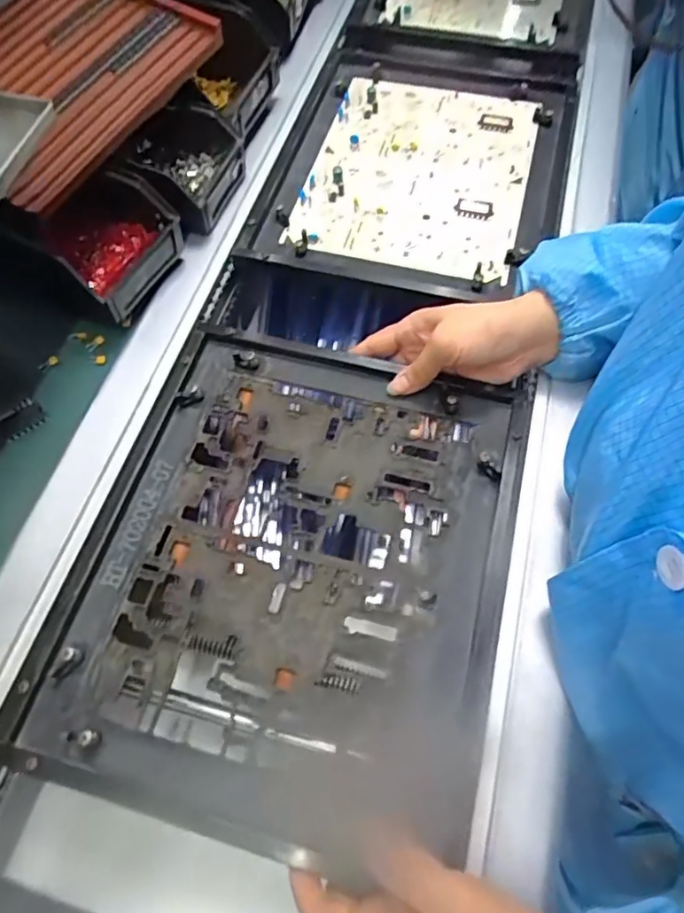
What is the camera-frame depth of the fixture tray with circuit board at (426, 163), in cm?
57.1
